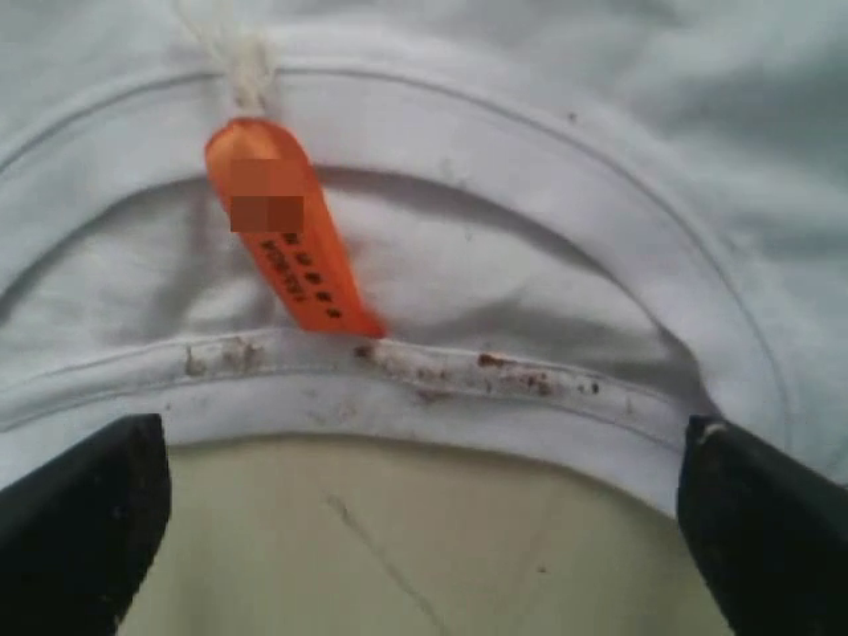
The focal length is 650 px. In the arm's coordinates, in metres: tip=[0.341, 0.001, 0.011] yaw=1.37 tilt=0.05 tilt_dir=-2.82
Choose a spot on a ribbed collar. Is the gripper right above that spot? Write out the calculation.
Ribbed collar: pixel (437, 398)
Spot straight below the gripper: (432, 378)
Offset right in the picture: about 0.002 m
Offset up in the picture: about -0.005 m
Picture right, in the arm's axes = (cos(yaw), sin(yaw)) = (cos(1.37), sin(1.37)) = (0.199, 0.980)
Picture up, in the arm's axes = (-sin(yaw), cos(yaw)) = (-0.980, 0.199)
Move = offset right * picture right + offset up * picture up = 0.002 * (0.199, 0.980) + (-0.005) * (-0.980, 0.199) = (0.005, 0.001) m
Target = tip + move = (0.341, 0.001) + (0.005, 0.001) = (0.346, 0.002) m
Distance to move = sqrt(0.005^2 + 0.001^2) = 0.005 m
Lined up (within 0.02 m)? 0.005 < 0.02, so yes
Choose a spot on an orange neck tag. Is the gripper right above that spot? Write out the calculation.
Orange neck tag: pixel (284, 224)
Spot straight below the gripper: (432, 378)
Offset right in the picture: about -0.029 m
Offset up in the picture: about 0.040 m
Picture right, in the arm's axes = (cos(yaw), sin(yaw)) = (cos(1.37), sin(1.37)) = (0.199, 0.980)
Picture up, in the arm's axes = (-sin(yaw), cos(yaw)) = (-0.980, 0.199)
Move = offset right * picture right + offset up * picture up = -0.029 * (0.199, 0.980) + 0.040 * (-0.980, 0.199) = (-0.045, -0.020) m
Target = tip + move = (0.341, 0.001) + (-0.045, -0.020) = (0.296, -0.019) m
Distance to move = sqrt((-0.045)^2 + (-0.020)^2) = 0.049 m
Lined up (within 0.02 m)? 0.049 >= 0.02, so no
